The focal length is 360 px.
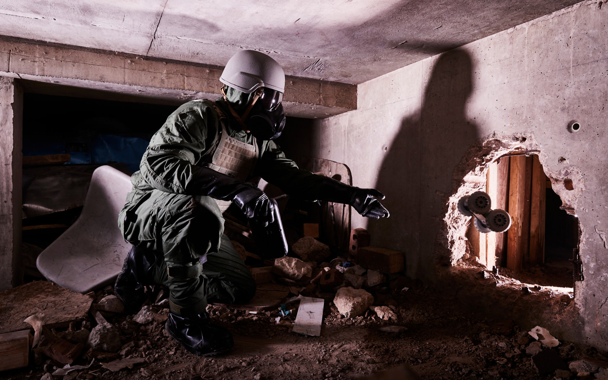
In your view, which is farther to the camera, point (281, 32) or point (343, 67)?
point (343, 67)

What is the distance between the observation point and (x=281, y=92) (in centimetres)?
254

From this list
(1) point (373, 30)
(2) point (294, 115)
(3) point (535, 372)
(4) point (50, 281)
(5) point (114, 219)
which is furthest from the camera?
(2) point (294, 115)

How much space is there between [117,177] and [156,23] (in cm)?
177

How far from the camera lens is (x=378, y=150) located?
3.90m

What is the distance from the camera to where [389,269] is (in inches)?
135

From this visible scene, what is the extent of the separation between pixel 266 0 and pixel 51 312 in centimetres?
261

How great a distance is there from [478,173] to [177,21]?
2.65 metres

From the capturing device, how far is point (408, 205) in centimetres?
350

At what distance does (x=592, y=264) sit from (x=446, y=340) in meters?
1.00

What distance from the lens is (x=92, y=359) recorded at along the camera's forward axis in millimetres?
2094

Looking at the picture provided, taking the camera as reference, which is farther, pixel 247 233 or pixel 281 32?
pixel 247 233

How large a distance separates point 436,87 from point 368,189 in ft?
4.44

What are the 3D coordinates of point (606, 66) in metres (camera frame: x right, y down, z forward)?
(1.74, -0.71, 2.06)

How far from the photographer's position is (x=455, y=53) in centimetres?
298

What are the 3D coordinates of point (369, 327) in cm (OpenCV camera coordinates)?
(48, 102, 267)

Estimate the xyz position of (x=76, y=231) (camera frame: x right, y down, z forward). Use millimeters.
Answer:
(-2359, 425, 3723)

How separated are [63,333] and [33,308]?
58 centimetres

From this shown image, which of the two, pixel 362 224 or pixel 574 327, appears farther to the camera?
pixel 362 224

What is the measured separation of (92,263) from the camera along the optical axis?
3.46 m

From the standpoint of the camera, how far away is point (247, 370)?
2010 mm

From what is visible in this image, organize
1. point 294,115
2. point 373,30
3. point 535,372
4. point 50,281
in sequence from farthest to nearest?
point 294,115 → point 50,281 → point 373,30 → point 535,372

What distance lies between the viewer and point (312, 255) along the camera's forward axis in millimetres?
4223
